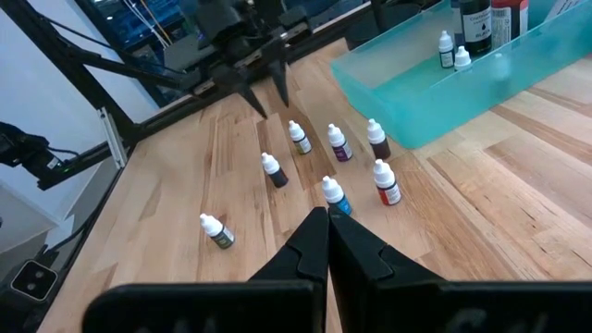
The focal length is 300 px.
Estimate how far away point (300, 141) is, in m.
0.398
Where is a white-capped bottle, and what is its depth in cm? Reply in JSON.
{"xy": [297, 133], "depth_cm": 39.3}
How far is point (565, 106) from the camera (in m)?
0.287
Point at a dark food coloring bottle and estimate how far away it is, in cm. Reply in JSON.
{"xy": [272, 167], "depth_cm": 36.2}
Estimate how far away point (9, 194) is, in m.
1.538
